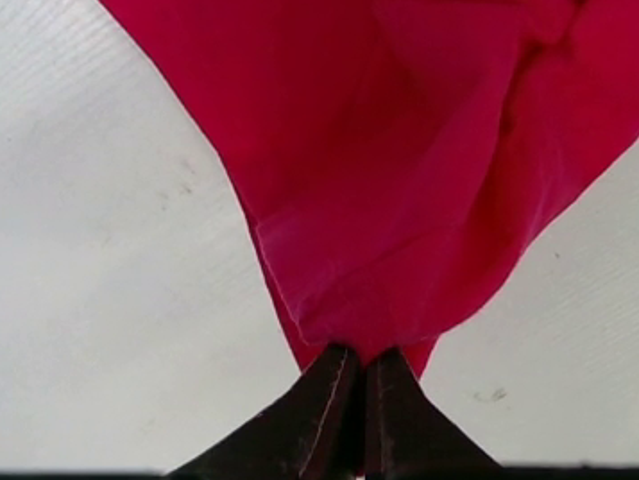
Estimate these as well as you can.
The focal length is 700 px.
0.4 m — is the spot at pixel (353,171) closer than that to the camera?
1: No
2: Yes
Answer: 2
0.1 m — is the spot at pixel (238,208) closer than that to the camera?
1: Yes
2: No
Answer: 2
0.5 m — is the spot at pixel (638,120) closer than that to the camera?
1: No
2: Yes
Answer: 2
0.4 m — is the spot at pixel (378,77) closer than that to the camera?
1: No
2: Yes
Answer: 2
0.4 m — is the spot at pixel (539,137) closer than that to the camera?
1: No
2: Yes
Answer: 2
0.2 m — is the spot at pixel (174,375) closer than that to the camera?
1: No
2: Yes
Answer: 1
